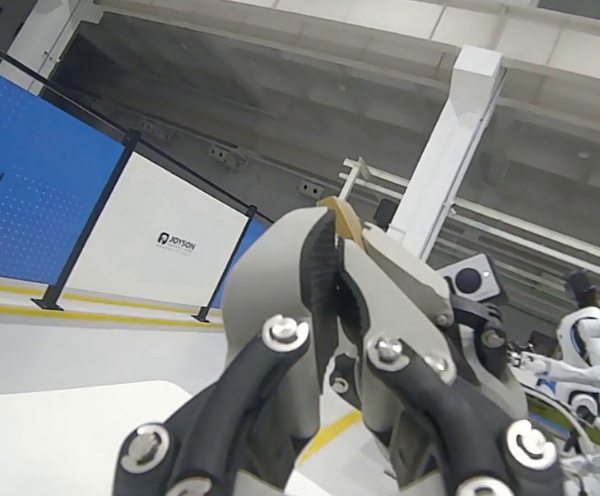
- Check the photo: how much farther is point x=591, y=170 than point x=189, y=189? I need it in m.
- about 4.11m
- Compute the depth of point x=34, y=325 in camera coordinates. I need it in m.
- about 2.08m
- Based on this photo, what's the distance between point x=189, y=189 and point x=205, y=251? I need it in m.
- about 0.62m
